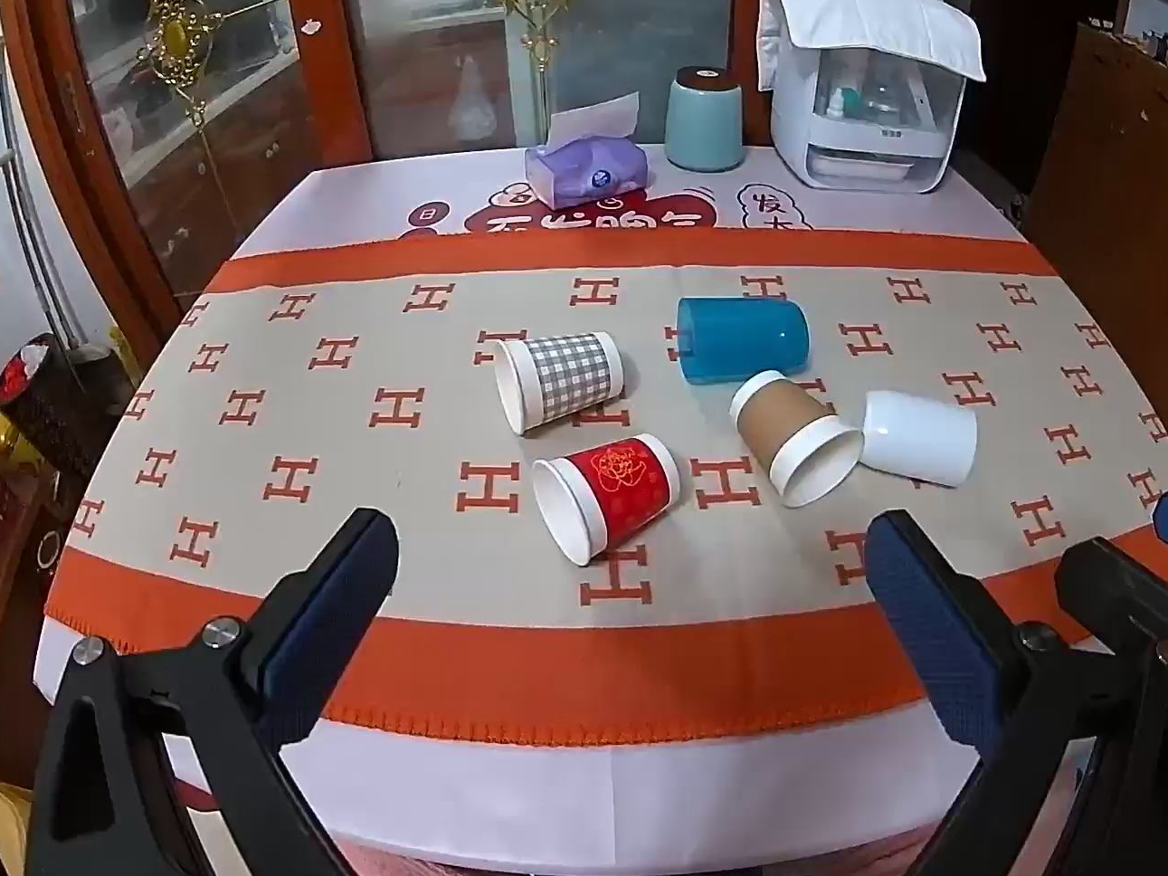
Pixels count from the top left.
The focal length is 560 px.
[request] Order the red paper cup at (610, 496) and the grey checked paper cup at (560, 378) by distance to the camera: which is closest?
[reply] red paper cup
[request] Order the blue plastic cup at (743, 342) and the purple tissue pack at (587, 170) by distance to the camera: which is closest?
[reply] blue plastic cup
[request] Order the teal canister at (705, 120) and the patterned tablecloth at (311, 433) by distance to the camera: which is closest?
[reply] patterned tablecloth
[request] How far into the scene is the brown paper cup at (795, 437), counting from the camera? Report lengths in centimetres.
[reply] 34.9
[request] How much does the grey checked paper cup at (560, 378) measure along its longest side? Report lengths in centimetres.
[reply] 10.2
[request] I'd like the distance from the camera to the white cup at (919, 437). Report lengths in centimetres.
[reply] 36.2
